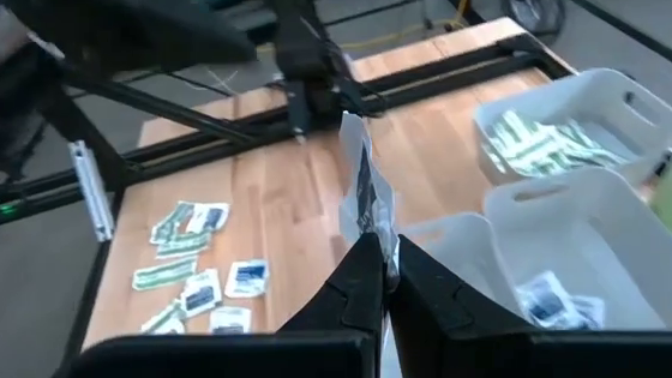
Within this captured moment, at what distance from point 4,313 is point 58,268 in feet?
0.792

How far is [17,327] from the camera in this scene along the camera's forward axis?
1592 mm

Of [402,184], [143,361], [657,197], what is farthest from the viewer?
[402,184]

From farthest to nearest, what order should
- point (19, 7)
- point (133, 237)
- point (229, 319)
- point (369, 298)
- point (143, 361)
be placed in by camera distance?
point (133, 237), point (229, 319), point (19, 7), point (369, 298), point (143, 361)

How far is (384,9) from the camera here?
2.837 m

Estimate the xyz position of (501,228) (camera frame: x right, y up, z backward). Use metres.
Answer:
(0.186, -0.044, -0.431)

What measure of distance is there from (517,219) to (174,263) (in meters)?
0.432

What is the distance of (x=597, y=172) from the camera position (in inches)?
15.02

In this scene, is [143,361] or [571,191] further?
[571,191]

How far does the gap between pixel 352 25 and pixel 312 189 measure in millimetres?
2504

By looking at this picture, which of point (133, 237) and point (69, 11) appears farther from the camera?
point (133, 237)

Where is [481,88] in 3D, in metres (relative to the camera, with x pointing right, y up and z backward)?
(0.243, 0.168, -0.633)

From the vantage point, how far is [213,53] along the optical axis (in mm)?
133

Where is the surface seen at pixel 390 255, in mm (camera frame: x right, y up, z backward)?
(13, -15, -90)

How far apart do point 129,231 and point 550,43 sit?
2.221 meters

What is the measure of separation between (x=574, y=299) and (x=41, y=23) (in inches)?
17.40

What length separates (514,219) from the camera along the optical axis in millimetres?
424

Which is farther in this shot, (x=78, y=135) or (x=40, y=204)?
(x=40, y=204)

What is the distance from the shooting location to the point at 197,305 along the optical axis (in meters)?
0.471

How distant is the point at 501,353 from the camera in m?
0.041

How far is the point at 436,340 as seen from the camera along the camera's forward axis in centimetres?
6.1

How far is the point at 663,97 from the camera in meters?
1.609

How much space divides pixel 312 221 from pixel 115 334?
0.888 ft
